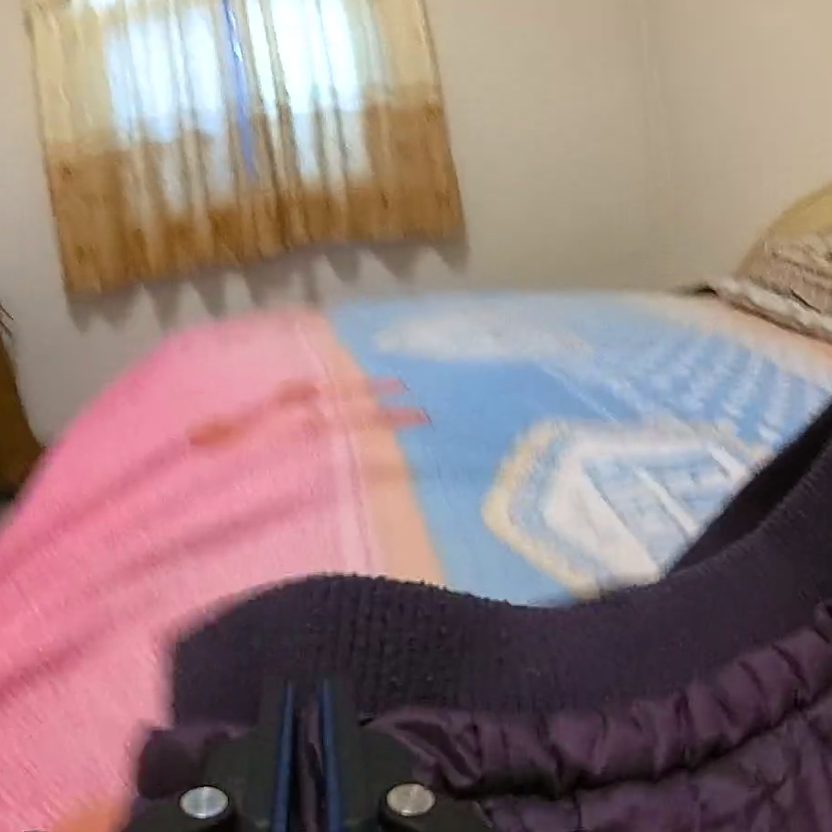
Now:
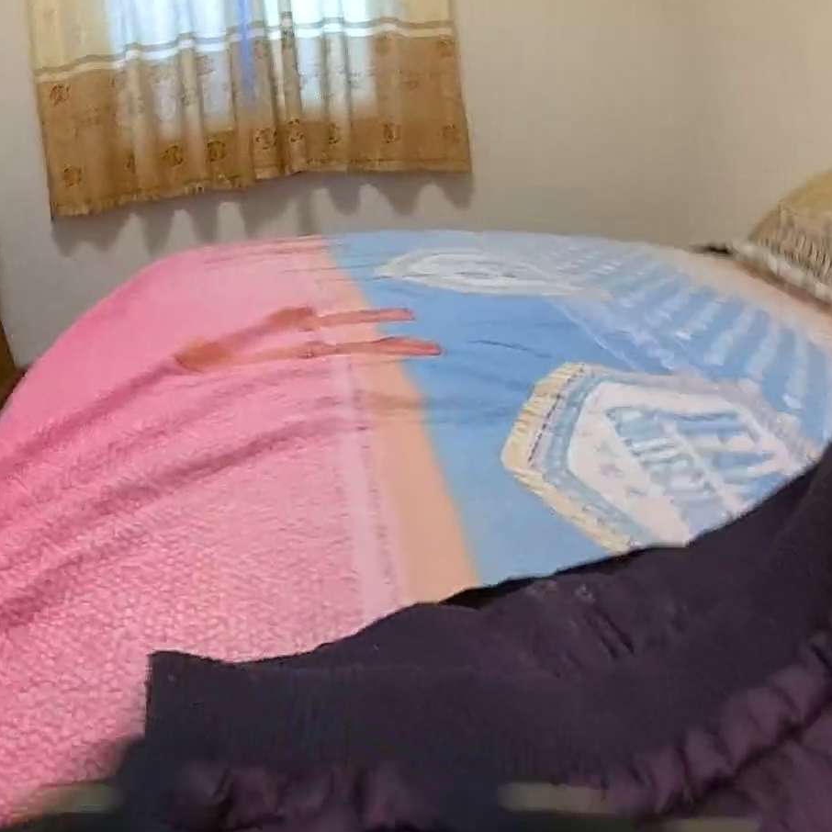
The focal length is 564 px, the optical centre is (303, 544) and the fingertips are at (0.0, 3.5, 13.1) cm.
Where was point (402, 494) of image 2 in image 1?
[393, 553]
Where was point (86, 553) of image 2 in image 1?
[116, 612]
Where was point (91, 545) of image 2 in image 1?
[119, 605]
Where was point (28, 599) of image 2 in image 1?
[64, 650]
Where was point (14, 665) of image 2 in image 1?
[53, 706]
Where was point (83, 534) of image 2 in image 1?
[111, 595]
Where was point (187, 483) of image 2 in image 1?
[203, 549]
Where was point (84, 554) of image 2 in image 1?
[113, 612]
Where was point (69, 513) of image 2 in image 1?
[98, 578]
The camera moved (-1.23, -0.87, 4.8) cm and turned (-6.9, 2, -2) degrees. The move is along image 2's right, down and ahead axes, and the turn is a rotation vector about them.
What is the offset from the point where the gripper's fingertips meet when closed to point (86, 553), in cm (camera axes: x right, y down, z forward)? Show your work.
Match in image 1: (116, 612)
Lens distortion: too large to triangulate
Depth by eye ≈ 32.2 cm
Right of the camera ≈ -13.1 cm
Down from the camera ≈ 0.5 cm
Offset = (right, down, depth) - fingertips = (-13.1, 0.5, 32.2) - (0.0, 3.5, 13.1) = (-13.1, -3.0, 19.1) cm
Between the fingers? no
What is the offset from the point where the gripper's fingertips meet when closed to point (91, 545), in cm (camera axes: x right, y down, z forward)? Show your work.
Match in image 1: (119, 605)
Lens distortion: too large to triangulate
Depth by eye ≈ 32.5 cm
Right of the camera ≈ -12.9 cm
Down from the camera ≈ 0.0 cm
Offset = (right, down, depth) - fingertips = (-12.9, 0.0, 32.5) - (0.0, 3.5, 13.1) = (-12.9, -3.5, 19.4) cm
Between the fingers? no
